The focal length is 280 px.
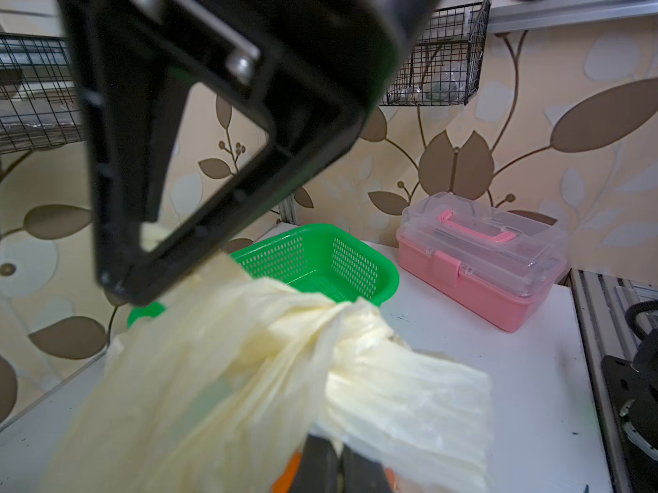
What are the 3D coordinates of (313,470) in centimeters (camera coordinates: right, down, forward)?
(-0.3, 4.7, 6.1)

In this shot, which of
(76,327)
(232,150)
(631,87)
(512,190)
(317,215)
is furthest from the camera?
(317,215)

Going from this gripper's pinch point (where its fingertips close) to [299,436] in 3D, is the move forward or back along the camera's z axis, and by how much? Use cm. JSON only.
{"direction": "back", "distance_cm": 1.9}

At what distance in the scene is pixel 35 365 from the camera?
0.443 metres

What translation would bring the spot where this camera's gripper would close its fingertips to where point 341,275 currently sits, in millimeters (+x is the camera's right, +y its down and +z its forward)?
(22, 7, 471)

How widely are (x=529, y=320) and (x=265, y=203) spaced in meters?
0.520

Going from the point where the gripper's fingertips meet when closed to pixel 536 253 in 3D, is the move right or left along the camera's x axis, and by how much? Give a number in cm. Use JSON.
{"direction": "right", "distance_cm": 30.0}

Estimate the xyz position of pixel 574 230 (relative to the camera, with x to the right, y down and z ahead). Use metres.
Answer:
(0.472, -0.028, 0.506)

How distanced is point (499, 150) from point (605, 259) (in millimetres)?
281

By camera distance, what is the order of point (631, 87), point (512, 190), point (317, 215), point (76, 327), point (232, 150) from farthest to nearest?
point (317, 215) > point (232, 150) > point (512, 190) > point (76, 327) > point (631, 87)

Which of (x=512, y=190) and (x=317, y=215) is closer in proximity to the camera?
(x=512, y=190)

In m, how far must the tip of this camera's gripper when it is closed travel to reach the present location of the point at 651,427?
0.411

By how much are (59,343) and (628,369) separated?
0.852 meters

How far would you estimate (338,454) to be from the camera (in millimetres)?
68

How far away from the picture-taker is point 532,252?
0.392 m

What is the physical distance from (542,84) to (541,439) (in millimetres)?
492

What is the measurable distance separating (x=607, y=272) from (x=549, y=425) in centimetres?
36.4

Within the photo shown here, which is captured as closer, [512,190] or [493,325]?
[493,325]

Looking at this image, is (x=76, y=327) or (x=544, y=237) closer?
(x=544, y=237)

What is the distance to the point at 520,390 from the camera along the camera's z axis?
1.174 ft

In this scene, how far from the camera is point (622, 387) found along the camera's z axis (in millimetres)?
341

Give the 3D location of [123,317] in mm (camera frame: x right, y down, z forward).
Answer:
(-388, 127, 538)

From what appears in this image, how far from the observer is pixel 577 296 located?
475 mm

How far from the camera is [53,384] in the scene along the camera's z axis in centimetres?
46.6

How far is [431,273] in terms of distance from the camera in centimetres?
51.5

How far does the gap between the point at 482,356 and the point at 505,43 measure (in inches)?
18.67

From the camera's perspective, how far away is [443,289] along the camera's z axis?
50.5cm
